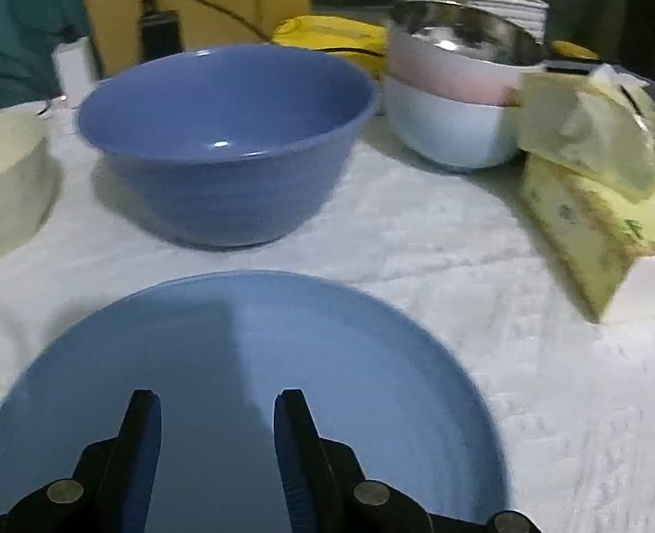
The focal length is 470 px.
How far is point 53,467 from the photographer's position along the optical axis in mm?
150

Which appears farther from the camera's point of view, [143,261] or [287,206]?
[143,261]

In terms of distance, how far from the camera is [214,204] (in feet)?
0.690

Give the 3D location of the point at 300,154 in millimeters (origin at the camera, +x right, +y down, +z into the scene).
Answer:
(-10, -47, 195)

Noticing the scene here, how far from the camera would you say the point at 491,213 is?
1.002 ft

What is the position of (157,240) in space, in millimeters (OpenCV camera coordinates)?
(-102, -16, 271)

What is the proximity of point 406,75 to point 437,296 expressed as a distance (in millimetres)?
146

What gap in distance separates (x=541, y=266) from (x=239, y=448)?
0.203m

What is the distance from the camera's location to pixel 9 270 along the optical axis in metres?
0.242

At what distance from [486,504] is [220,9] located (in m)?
0.434

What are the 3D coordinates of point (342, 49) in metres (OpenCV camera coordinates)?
(0.020, -0.184, 0.376)

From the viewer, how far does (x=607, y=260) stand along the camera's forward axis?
221mm

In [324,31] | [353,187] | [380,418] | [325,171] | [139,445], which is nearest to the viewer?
[139,445]

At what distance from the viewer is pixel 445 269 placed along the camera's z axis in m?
0.263

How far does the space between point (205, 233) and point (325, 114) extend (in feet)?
0.372

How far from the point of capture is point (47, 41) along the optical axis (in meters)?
0.392

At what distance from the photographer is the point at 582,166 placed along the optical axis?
24.5cm

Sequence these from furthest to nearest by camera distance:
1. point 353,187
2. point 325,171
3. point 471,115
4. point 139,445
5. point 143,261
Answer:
point 353,187
point 471,115
point 143,261
point 325,171
point 139,445

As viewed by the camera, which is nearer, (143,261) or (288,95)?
(143,261)

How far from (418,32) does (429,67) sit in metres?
0.069

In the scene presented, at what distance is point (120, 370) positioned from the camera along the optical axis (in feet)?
0.614

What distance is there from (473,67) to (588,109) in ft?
0.243
